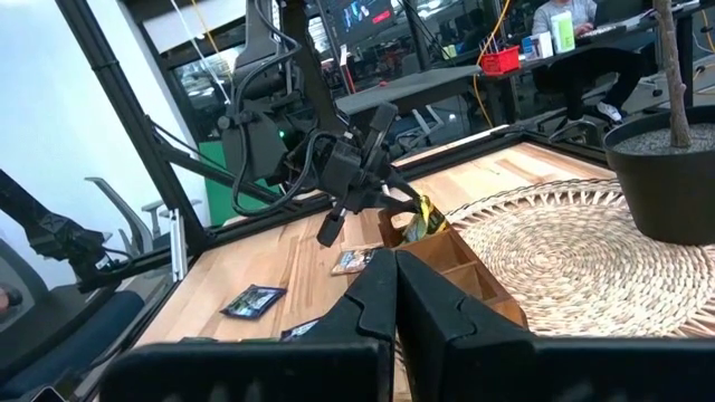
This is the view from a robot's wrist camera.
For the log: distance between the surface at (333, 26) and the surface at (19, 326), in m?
1.69 m

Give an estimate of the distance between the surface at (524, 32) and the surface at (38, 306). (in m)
3.21 m

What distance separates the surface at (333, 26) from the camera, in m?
1.33 m

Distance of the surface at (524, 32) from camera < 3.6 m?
yes

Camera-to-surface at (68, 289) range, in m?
1.63 m

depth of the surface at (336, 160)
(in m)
0.37 m

